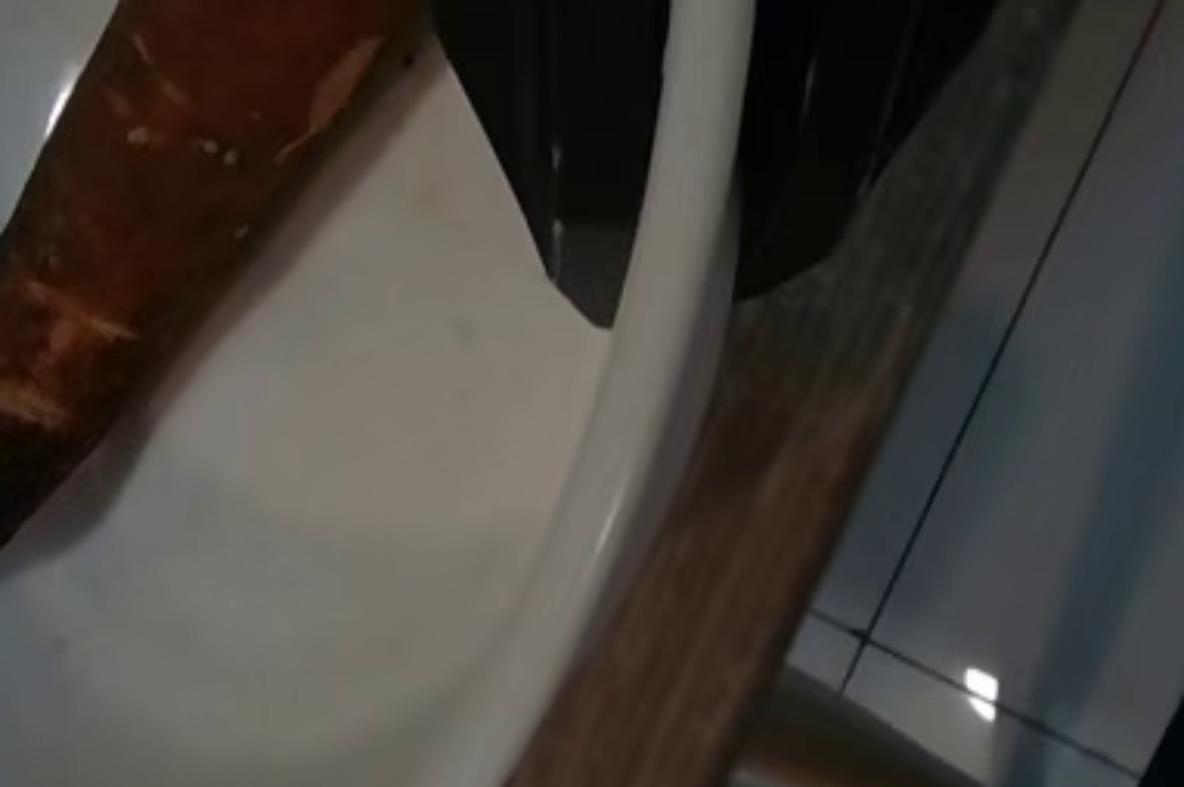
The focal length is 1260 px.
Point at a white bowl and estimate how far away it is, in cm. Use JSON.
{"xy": [178, 732], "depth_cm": 13.6}
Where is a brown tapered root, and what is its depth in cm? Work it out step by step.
Position in the image: (147, 240)
Edge pixels: (54, 131), (263, 241)
Apparent size = √((263 − 54)² + (241 − 131)²) = 236 px
True size ≈ 2.3 cm
Depth = focal length × true size ÷ apparent size = 1260 × 2.3 ÷ 236 = 12.3 cm
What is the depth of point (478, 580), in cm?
12.0
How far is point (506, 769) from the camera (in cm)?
7.2
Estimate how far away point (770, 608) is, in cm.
14.0
